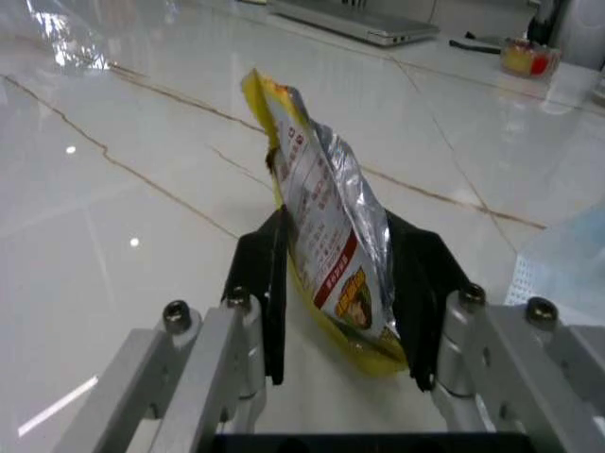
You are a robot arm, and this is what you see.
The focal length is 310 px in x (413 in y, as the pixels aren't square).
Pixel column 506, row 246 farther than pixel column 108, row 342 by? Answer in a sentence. Depth difference is 53 mm.
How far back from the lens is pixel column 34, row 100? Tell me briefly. 261 mm, roughly.
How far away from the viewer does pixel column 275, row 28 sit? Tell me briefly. Somewhere near 528 mm.
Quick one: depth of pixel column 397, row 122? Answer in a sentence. It's 277 mm away.
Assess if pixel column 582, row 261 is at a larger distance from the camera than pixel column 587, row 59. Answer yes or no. No.
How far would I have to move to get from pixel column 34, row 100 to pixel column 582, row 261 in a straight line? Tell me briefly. approx 402 mm
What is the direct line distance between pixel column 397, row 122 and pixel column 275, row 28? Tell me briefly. Around 339 mm.
